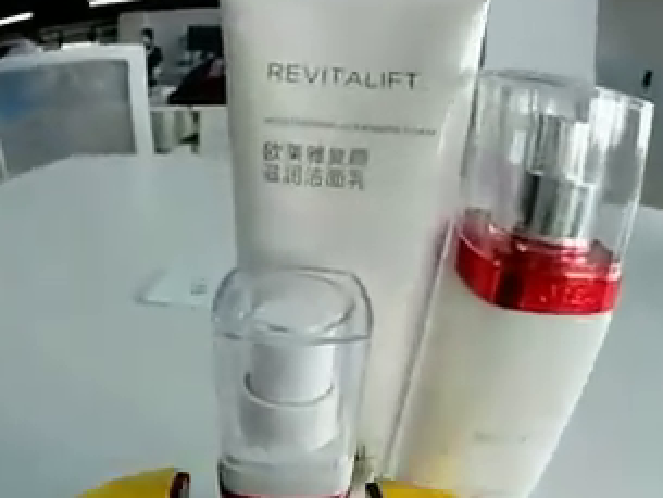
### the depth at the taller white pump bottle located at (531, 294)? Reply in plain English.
The taller white pump bottle located at (531, 294) sits 8.9 centimeters from the camera.

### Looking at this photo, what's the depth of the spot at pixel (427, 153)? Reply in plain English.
The spot at pixel (427, 153) is at a depth of 9.3 centimeters.

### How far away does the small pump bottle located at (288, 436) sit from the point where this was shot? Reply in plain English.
The small pump bottle located at (288, 436) sits 8.1 centimeters from the camera.

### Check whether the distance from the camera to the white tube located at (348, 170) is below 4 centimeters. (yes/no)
no

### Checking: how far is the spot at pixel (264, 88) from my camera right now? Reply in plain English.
Measured from the camera, the spot at pixel (264, 88) is 9.0 centimeters away.

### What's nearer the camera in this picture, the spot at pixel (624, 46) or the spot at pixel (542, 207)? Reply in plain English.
For the spot at pixel (624, 46) versus the spot at pixel (542, 207), closer to the camera is the spot at pixel (542, 207).

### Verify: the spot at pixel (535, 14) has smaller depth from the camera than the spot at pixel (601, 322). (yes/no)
no

